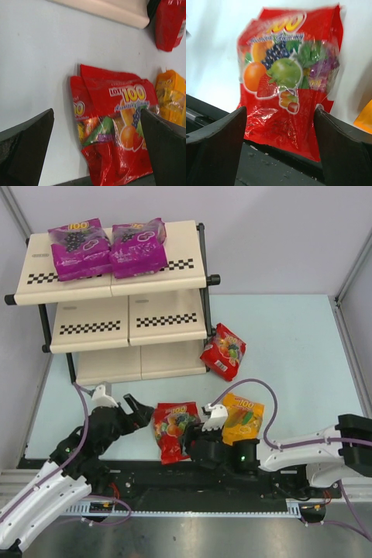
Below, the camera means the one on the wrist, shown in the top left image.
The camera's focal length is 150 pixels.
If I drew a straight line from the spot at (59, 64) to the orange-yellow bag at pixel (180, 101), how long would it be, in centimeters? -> Between the spot at (59, 64) and the orange-yellow bag at pixel (180, 101), the distance is 27.0cm.
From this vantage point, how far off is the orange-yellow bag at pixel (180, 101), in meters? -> The orange-yellow bag at pixel (180, 101) sits 0.327m from the camera.
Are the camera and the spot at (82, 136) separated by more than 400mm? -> No
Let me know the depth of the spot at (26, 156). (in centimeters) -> The z-distance from the camera to the spot at (26, 156) is 9.4cm.
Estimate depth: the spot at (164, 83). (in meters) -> Looking through the camera, the spot at (164, 83) is about 0.348m away.
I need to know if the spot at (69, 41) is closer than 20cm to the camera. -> No
